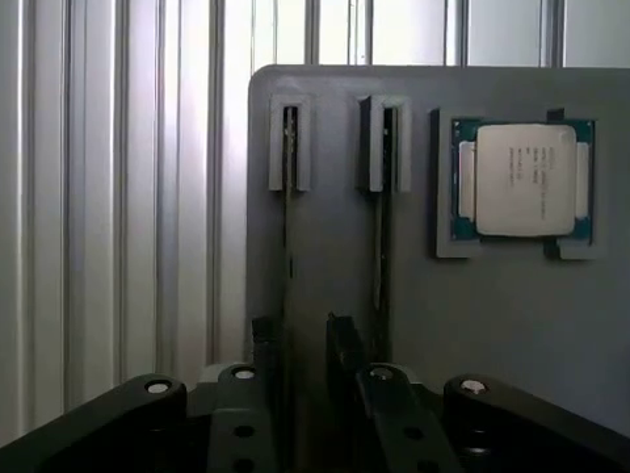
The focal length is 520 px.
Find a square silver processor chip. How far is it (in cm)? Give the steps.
Pixel: (526, 160)
Endpoints: (526, 124), (526, 235)
Size in pixels = 235 − 124 = 111 px
Physical size ≈ 4.2 cm
Depth = focal length × physical size ÷ size in pixels = 520 × 4.2 ÷ 111 = 19.7 cm
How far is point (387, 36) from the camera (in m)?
0.213
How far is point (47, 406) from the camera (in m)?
0.219
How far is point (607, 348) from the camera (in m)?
0.207
